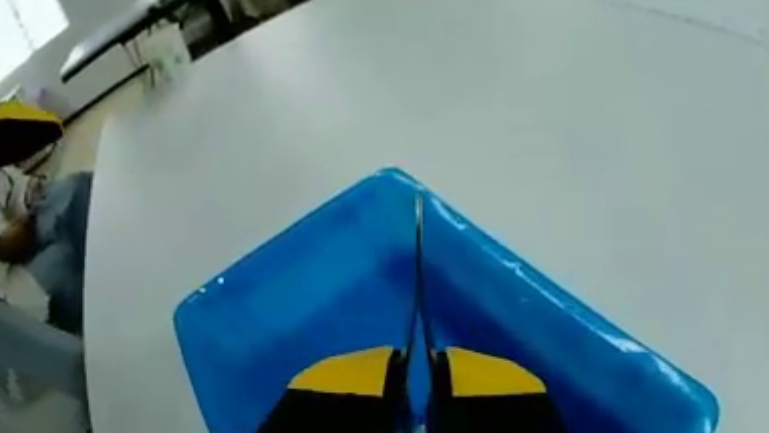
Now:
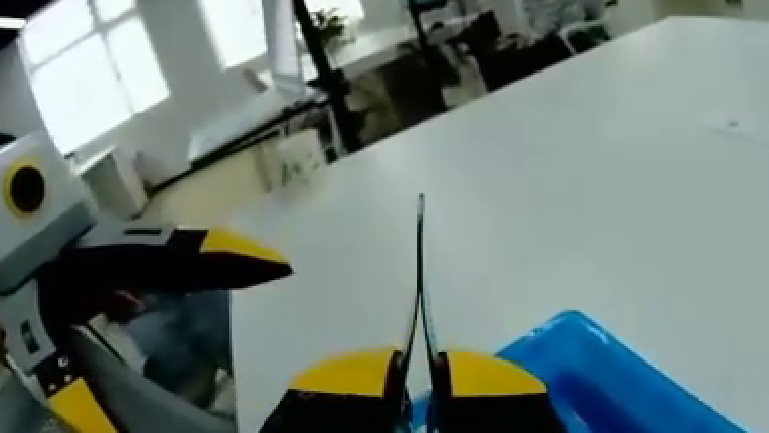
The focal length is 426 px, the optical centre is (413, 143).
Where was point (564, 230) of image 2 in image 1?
[427, 98]
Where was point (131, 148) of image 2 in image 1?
[35, 86]
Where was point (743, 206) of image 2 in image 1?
[642, 72]
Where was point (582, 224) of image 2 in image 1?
[448, 90]
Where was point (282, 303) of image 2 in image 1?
[135, 206]
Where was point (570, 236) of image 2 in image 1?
[433, 103]
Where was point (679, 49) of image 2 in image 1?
out of view
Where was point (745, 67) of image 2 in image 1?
out of view
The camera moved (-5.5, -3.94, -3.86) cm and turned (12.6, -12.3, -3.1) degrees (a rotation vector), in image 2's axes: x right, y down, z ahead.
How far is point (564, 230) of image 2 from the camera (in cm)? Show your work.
In image 1: (427, 98)
Lens distortion: too large to triangulate
Depth by eye: about 36.8 cm
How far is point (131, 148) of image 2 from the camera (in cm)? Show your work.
In image 1: (35, 86)
Lens distortion: too large to triangulate
Depth by eye: about 366.7 cm
